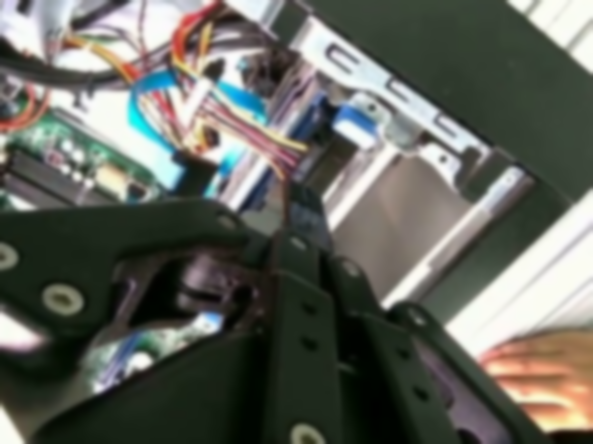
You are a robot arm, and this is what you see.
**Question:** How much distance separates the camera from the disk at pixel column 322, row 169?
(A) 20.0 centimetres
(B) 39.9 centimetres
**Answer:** A

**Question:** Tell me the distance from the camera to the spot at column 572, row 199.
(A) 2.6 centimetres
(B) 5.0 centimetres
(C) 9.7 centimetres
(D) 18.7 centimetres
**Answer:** D

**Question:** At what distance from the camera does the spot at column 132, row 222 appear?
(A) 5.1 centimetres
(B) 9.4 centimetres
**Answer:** B

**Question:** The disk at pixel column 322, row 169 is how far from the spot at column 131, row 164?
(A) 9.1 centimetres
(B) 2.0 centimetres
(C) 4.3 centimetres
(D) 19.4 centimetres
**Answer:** D

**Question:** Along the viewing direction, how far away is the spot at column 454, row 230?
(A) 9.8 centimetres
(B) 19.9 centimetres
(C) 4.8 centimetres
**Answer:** B

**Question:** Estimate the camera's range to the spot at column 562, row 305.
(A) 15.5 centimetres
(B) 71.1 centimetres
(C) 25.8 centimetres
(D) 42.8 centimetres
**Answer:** D

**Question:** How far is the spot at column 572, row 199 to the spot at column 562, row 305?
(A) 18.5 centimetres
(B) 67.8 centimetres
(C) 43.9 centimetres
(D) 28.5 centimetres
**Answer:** D

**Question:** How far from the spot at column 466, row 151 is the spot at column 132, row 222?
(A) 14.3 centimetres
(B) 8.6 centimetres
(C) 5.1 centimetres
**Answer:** A

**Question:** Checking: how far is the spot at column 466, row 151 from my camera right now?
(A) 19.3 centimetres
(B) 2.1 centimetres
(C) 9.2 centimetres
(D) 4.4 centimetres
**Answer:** A

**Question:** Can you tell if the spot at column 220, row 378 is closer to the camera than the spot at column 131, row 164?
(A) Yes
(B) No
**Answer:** A

